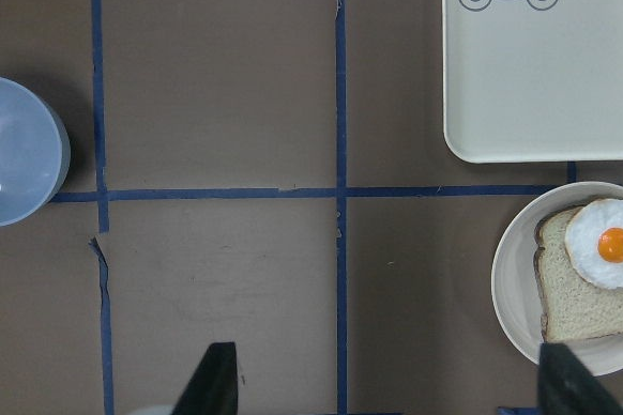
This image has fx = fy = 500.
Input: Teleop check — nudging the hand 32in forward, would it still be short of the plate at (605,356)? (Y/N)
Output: N
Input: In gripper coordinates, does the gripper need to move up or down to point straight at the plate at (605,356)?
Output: down
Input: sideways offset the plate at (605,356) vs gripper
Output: right: 9.9in
